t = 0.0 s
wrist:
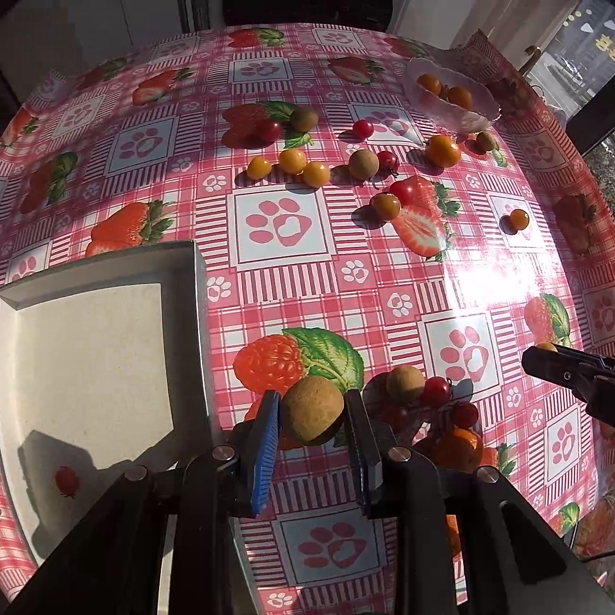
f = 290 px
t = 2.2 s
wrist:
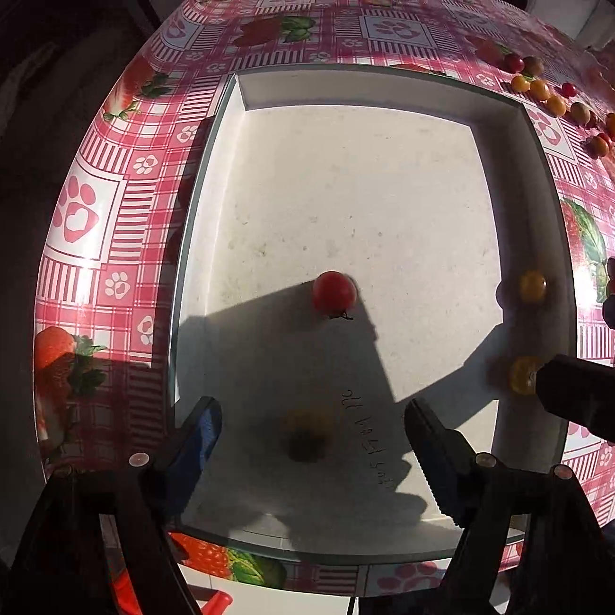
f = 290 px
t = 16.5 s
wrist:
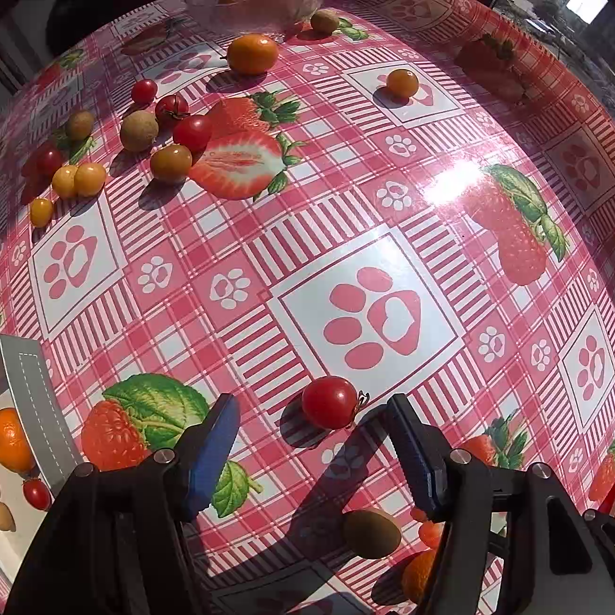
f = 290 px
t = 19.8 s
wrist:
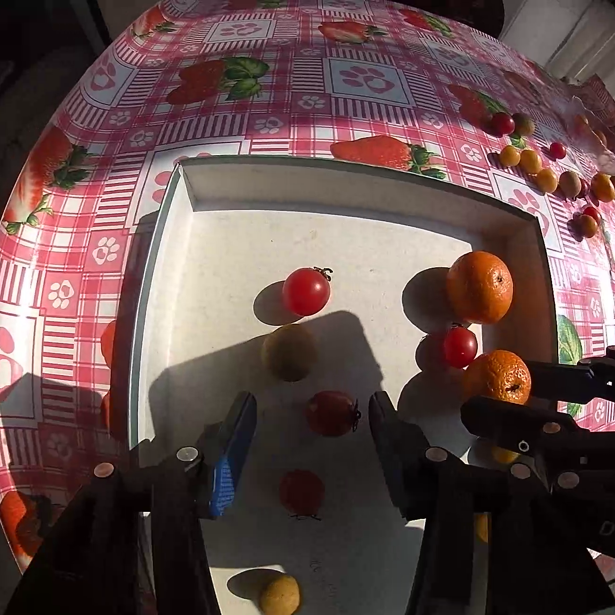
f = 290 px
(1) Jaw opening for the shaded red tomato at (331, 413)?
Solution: 23 mm
